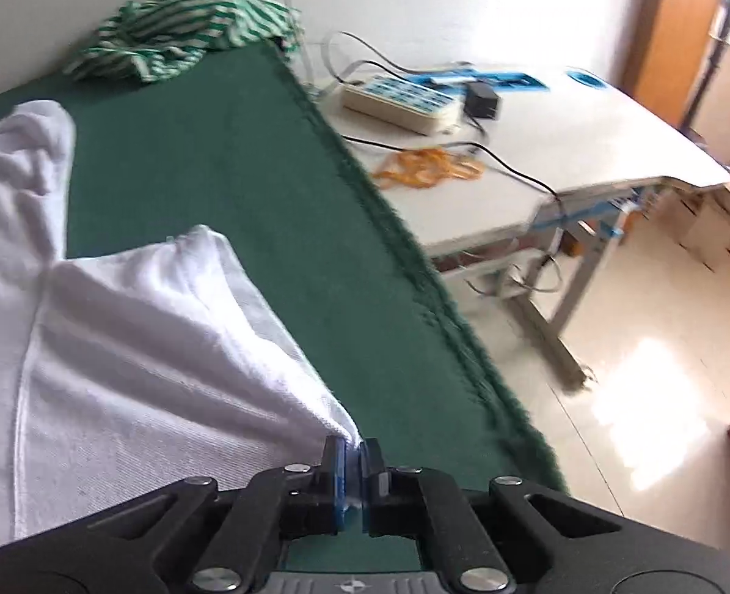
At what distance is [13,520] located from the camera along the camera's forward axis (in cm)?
12.4

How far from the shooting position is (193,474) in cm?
14.4

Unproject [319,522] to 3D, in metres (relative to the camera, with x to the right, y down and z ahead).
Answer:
(-0.009, 0.047, 0.086)

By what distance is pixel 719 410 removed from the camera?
1.025 meters

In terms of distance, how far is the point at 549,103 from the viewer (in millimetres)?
718

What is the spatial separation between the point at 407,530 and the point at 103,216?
270mm

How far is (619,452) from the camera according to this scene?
3.114 feet

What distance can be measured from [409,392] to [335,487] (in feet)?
0.281

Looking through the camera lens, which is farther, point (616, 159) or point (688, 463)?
point (688, 463)

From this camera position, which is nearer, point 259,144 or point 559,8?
point 259,144

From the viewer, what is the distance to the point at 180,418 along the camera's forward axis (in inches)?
6.54

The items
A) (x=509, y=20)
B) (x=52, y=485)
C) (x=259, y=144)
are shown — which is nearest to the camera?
(x=52, y=485)

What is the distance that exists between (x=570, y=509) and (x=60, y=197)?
0.350 metres

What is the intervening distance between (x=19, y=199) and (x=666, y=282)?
1750 millimetres

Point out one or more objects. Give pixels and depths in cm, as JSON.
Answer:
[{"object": "white side table", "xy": [553, 134], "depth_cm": 62.6}, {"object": "power strip", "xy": [400, 98], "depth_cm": 59.8}]

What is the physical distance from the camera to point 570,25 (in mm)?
845

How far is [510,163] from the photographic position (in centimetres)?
55.6

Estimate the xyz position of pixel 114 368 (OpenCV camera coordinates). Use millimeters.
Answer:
(-112, 30, 178)
